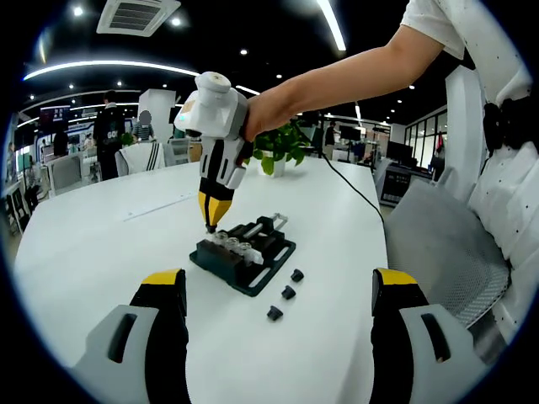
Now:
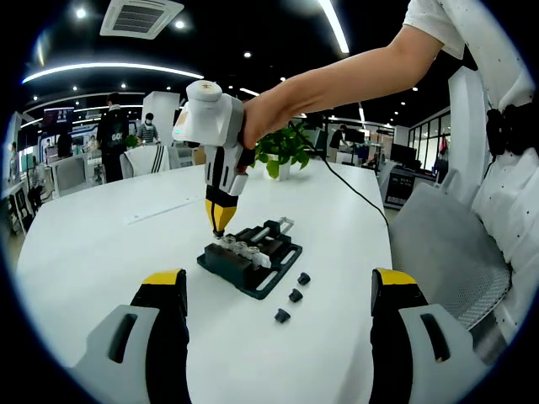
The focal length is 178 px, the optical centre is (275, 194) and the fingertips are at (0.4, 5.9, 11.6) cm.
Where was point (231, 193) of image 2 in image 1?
[228, 185]
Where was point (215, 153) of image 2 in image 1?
[212, 147]
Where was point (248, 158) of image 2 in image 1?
[249, 151]
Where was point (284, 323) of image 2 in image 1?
[276, 321]
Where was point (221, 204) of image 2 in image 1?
[218, 198]
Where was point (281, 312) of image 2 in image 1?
[274, 310]
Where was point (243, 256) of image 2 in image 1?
[235, 252]
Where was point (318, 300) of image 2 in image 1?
[312, 298]
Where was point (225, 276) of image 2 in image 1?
[217, 273]
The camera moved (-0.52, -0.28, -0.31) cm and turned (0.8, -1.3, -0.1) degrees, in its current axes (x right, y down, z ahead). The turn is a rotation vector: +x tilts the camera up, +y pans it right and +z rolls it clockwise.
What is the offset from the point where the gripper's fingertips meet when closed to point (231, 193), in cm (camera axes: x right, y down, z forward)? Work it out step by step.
Same point in image 1: (228, 185)
Lens distortion: small
Without the rotation = (228, 185) rotated by (-0.8, 1.3, 0.1) degrees = (232, 187)
Parallax in y = 187 − 193 = -6 px, too small to triangulate
Depth by eye ≈ 23.6 cm
Right of the camera ≈ -6.0 cm
Down from the camera ≈ -0.2 cm
From the fingertips = (right, down, depth) − fingertips = (-6.0, -0.2, 23.6) − (0.4, 5.9, 11.6) = (-6.4, -6.1, 12.0) cm
Between the fingers? no
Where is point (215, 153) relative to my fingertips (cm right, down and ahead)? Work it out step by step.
Same point in image 1: (212, 147)
Lens distortion: small
Without the rotation = (212, 147) rotated by (-0.8, 1.3, 0.1) degrees = (217, 150)
Parallax in y = 150 − 153 = -3 px, too small to triangulate
Depth by eye ≈ 23.1 cm
Right of the camera ≈ -8.3 cm
Down from the camera ≈ -5.7 cm
From the fingertips = (right, down, depth) − fingertips = (-8.3, -5.7, 23.1) − (0.4, 5.9, 11.6) = (-8.7, -11.6, 11.5) cm
Between the fingers? no
